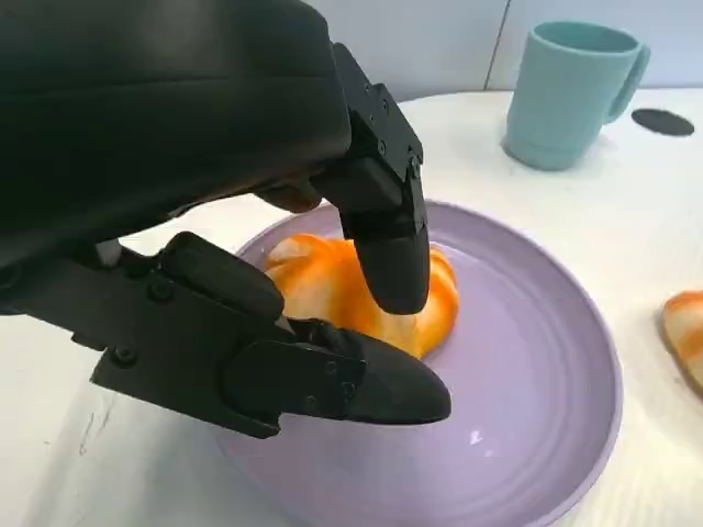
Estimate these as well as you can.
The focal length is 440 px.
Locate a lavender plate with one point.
x=527, y=394

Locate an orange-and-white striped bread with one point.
x=313, y=281

